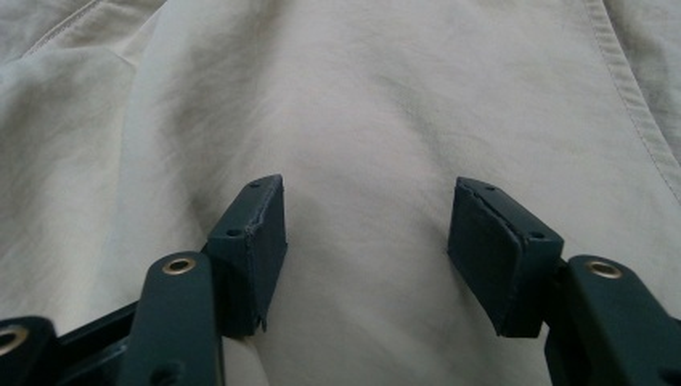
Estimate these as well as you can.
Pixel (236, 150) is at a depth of 0.153 m.
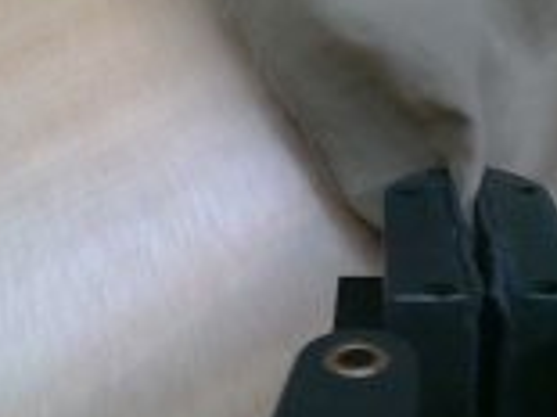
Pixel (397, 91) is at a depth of 0.100 m.
